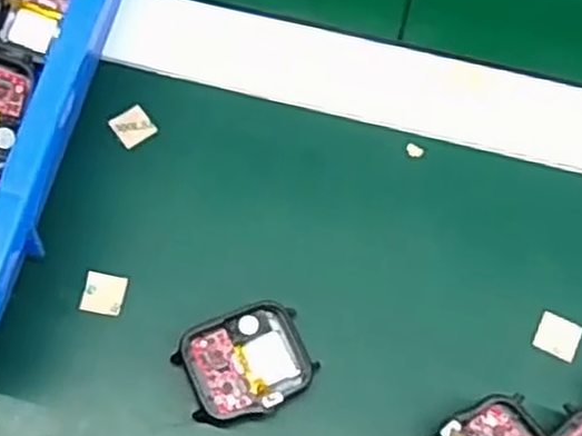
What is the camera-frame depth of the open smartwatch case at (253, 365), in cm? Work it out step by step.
Edges: (191, 390), (303, 342)
Real size parallel to the image plane ~ 4.6 cm
Size in pixels = sqrt((303 - 191)**2 + (390 - 342)**2) = 122 px
Focal length ~ 820 px
Depth = focal length * real size / size in pixels = 820 * 4.6 / 122 = 30.9 cm
